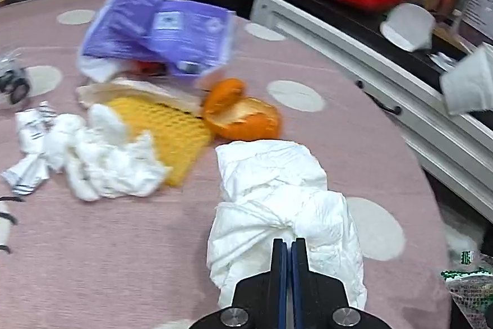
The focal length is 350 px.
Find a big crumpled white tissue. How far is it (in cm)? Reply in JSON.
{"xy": [283, 212], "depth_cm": 13.8}
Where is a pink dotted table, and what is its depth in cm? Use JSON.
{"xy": [64, 307], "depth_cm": 16.0}
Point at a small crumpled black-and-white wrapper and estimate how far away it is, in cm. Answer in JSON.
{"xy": [5, 80], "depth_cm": 22.3}
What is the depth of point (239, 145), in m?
0.16
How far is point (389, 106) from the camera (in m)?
0.65
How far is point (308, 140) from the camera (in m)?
0.36
